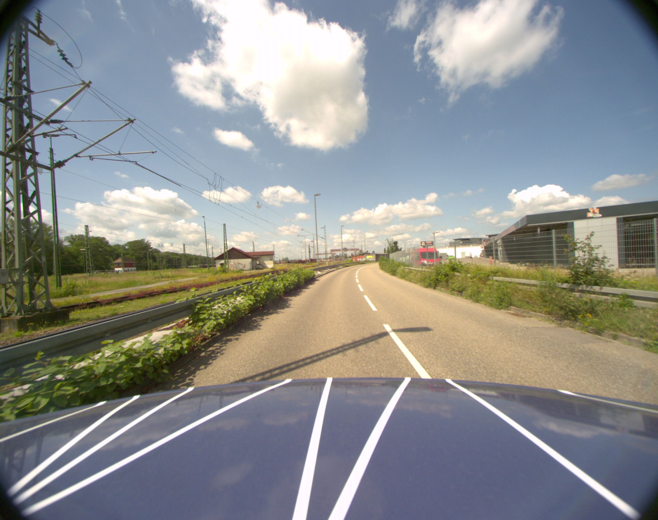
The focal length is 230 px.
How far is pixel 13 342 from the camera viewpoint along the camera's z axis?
6.55 metres

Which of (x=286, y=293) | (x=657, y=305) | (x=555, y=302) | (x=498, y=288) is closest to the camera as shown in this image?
(x=657, y=305)

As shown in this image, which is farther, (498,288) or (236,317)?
(498,288)

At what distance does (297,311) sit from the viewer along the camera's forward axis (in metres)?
7.67

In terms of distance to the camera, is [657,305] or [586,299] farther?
[586,299]

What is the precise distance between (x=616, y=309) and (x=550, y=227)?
62.2 feet

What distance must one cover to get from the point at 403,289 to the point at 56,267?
25985 millimetres

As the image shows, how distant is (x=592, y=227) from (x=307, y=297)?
17643 mm

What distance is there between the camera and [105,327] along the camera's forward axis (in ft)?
24.9

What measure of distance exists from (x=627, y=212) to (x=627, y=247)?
928cm

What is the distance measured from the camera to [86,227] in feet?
174

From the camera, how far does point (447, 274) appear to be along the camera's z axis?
10514 millimetres

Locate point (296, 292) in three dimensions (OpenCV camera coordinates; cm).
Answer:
(-176, 159, 1216)

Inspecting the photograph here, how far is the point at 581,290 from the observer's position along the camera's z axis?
502 cm

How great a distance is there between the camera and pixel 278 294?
347 inches

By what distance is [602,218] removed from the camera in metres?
13.7

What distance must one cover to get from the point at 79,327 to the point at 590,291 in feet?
47.6

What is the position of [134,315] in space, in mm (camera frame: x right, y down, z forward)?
(-8265, 2221, 9756)

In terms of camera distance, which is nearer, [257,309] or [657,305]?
[657,305]

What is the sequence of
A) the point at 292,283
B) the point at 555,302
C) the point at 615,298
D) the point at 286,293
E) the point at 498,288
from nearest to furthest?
the point at 615,298 < the point at 555,302 < the point at 498,288 < the point at 286,293 < the point at 292,283

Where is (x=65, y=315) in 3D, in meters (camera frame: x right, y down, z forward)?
(-9.50, 1.90, 8.30)

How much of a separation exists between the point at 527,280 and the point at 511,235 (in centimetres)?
2129

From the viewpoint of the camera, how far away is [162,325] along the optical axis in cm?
399
